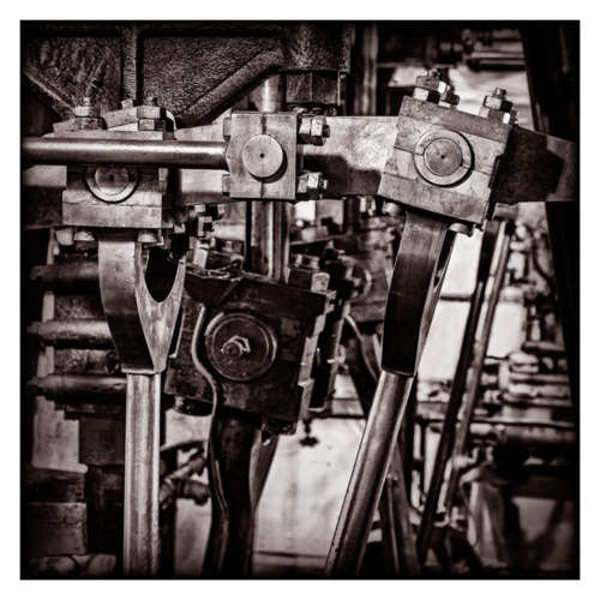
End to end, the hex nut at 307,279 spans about 8 cm.
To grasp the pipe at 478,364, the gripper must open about 3 cm.
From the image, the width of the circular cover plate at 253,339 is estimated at 15 cm.
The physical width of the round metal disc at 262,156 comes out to 7 cm.
